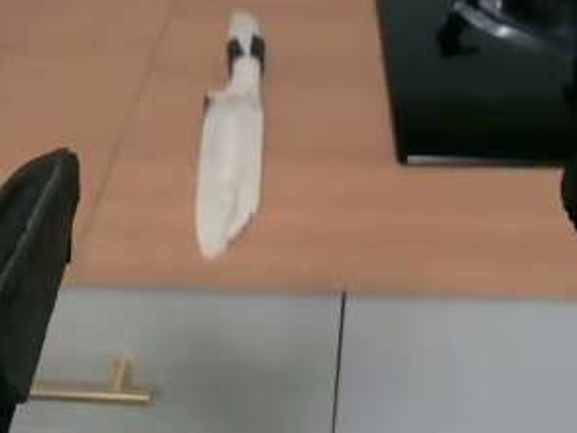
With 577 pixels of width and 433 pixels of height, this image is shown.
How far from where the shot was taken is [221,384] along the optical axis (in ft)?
1.598

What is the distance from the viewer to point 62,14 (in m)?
0.546

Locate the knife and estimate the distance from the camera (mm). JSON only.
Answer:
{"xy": [233, 148], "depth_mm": 404}

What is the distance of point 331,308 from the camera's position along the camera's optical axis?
1.257 feet

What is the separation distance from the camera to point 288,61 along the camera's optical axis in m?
0.487

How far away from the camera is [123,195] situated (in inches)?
15.29

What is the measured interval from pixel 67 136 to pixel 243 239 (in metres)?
0.155

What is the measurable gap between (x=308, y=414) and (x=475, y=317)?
8.04 inches

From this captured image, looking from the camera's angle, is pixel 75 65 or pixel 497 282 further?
pixel 75 65

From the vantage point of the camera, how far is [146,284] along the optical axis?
1.136ft

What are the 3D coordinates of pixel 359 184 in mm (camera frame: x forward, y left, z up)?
(394, -43, 20)

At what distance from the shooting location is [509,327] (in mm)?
384

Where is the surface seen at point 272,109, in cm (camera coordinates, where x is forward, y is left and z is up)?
(44.6, 1.2, 7.6)

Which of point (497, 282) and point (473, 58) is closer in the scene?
point (497, 282)

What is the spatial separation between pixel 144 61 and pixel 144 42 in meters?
0.030

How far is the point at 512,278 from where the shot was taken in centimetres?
35.2
